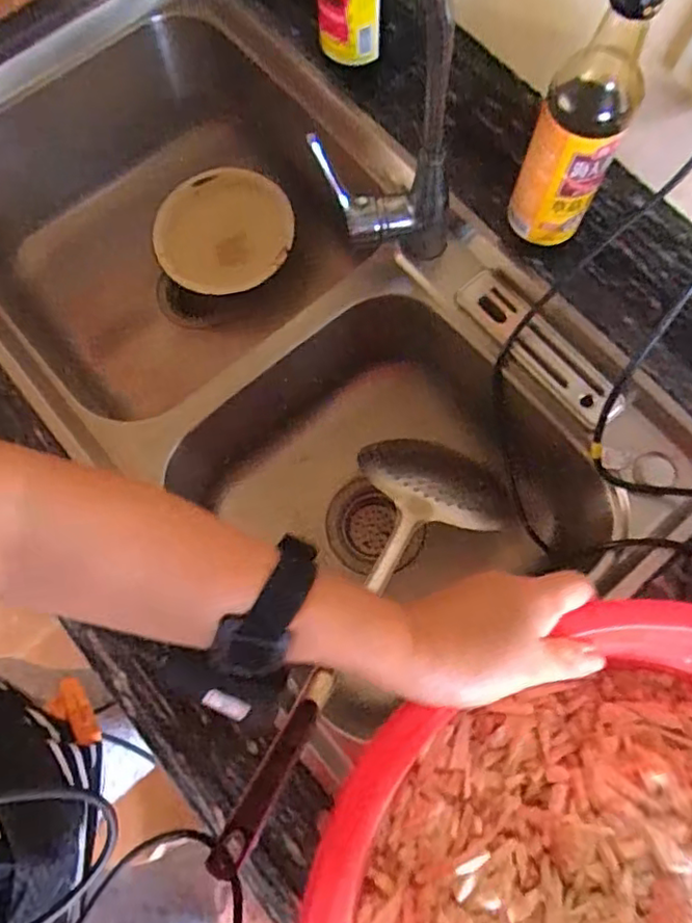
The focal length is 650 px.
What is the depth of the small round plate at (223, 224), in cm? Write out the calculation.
Edge pixels: (151, 233), (295, 233)
Actual size ~ 17.9 cm
Apparent size = 295 - 151 = 144 px
Distance from the camera = focal length * actual size / apparent size = 650 * 17.9 / 144 = 80.8 cm
